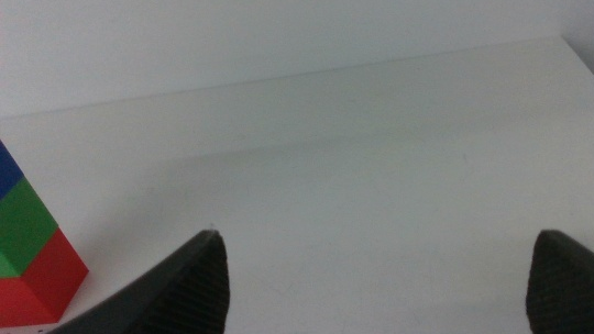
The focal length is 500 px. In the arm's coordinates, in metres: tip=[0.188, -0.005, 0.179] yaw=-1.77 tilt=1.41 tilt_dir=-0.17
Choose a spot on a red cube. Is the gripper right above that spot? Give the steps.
Red cube: pixel (45, 279)
Where the gripper would land: below the picture
Offset right in the picture ≈ -0.255 m
Offset up in the picture ≈ 0.171 m
Picture right, in the arm's axes = (cos(yaw), sin(yaw)) = (cos(-1.77), sin(-1.77)) = (-0.198, -0.980)
Picture up, in the arm's axes = (-sin(yaw), cos(yaw)) = (0.980, -0.198)
Move = offset right × picture right + offset up × picture up = -0.255 × (-0.198, -0.980) + 0.171 × (0.980, -0.198) = (0.218, 0.216) m
New position = tip + move = (0.188, -0.005) + (0.218, 0.216) = (0.406, 0.211) m
Length of the move = √(0.218² + 0.216²) = 0.307 m
Lined up (within 0.02 m)? 0.307 ≥ 0.02, so no
